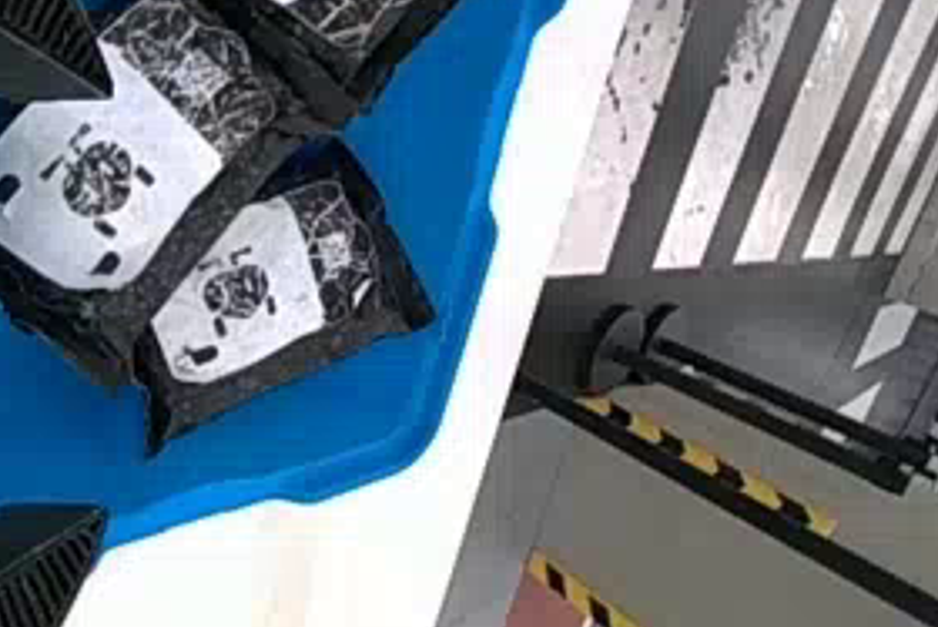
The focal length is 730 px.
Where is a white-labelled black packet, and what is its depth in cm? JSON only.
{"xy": [88, 196], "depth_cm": 21.1}
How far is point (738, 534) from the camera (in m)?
2.14
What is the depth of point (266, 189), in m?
0.28
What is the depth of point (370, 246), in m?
0.30
